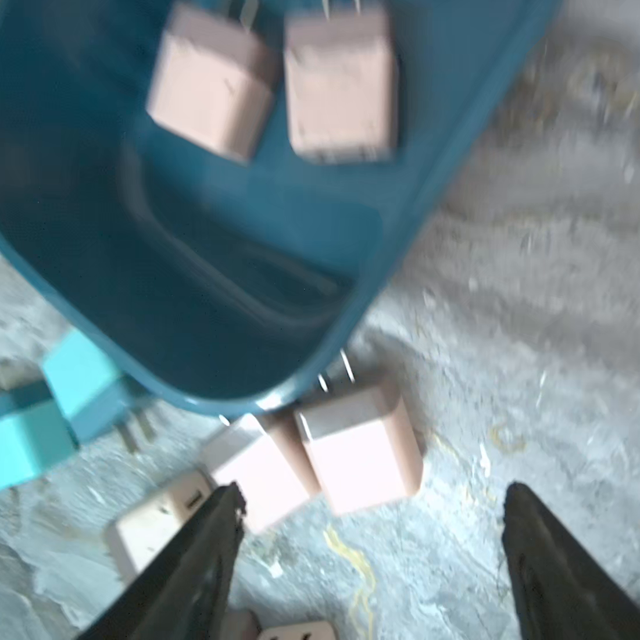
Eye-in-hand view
1. Would a gripper entering from the left border of the photo reach the blue box at (18, 438) sooner than one entering from the right border?
Yes.
2. Should a rope on the blue bin at (219, 268) be pulled leftwards to centre it in the frame?
No.
3. Would the blue box at (18, 438) have to move rightward in the picture to reach its centre?
Yes.
